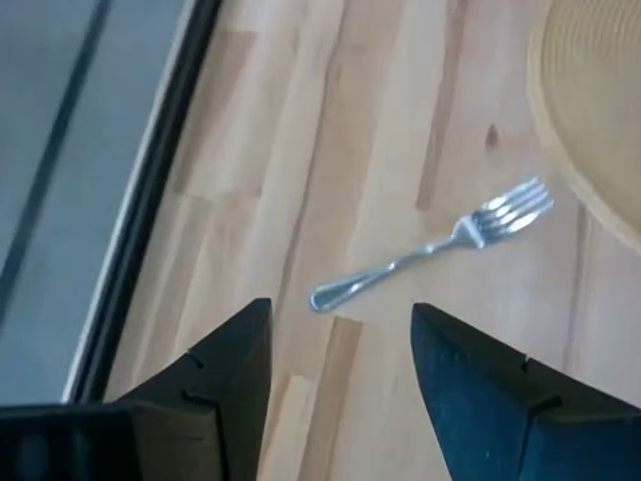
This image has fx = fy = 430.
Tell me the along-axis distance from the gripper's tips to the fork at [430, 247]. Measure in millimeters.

Roughly 215 millimeters ahead of the tips.

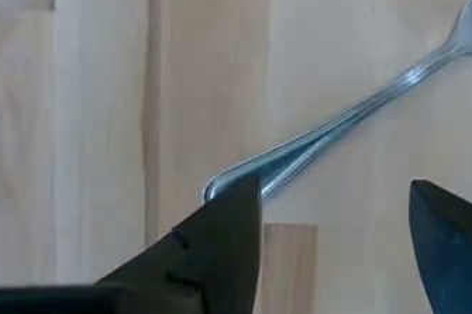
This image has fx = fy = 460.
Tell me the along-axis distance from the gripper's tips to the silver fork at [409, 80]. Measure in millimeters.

Roughly 83 millimeters ahead of the tips.

